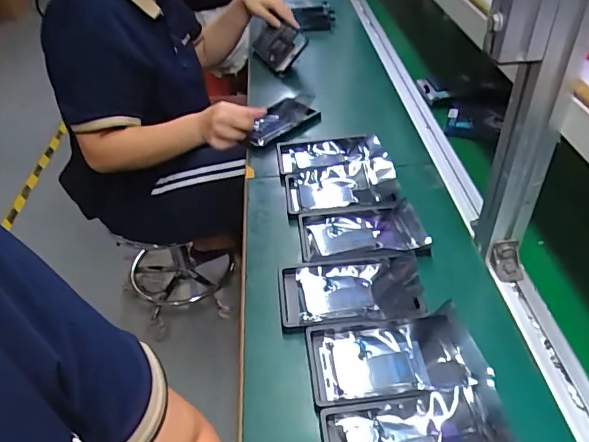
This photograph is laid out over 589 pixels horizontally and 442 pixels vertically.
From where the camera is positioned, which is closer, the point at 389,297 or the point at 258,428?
the point at 258,428

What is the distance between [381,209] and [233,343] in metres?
0.915

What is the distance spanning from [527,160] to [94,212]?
0.959 m

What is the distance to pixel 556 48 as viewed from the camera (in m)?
0.414

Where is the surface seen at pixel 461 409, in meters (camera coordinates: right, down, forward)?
(0.153, 0.173, 0.430)

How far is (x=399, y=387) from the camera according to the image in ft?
1.483

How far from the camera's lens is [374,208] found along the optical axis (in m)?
0.650

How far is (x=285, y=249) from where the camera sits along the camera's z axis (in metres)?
0.607

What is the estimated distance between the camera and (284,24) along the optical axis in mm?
1039

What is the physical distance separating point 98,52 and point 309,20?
596mm

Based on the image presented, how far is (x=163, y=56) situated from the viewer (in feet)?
2.972

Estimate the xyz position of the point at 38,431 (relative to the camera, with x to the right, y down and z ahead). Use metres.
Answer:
(-0.121, 0.100, 0.223)

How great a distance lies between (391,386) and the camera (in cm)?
45.3

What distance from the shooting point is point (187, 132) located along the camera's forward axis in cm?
84.2

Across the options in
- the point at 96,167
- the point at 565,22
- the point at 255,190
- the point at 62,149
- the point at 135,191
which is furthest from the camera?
the point at 62,149

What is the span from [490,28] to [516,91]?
0.085 meters

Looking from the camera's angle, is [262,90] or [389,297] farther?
[262,90]

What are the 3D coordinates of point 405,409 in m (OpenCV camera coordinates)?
(0.103, 0.174, 0.436)

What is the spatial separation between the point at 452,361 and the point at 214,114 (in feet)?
1.807

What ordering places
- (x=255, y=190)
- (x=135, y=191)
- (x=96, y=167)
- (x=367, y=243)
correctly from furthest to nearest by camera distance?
(x=135, y=191), (x=96, y=167), (x=255, y=190), (x=367, y=243)

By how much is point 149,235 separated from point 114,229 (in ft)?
0.295

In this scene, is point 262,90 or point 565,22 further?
point 262,90

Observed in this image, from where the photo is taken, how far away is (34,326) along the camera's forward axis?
236 millimetres
